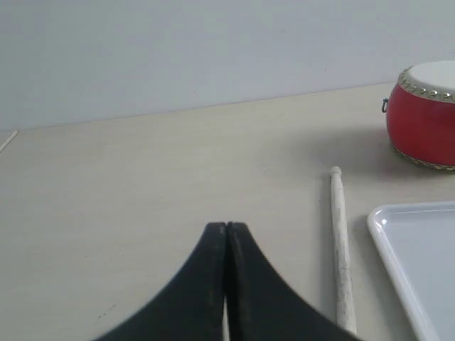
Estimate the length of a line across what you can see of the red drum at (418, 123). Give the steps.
Actual span ≈ 12.1 cm
Endpoints: (418, 65), (418, 163)
Span in the image = 163 - 65 = 98 px
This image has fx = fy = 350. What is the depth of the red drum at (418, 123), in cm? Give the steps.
Distance = focal length · actual span / span in the image = 350 · 12.1 / 98 = 43.2 cm
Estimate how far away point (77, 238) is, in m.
0.401
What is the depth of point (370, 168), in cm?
45.3
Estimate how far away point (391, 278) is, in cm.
30.8
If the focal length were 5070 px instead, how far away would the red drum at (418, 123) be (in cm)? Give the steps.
Distance = focal length · actual span / span in the image = 5070 · 12.1 / 98 = 626.0 cm
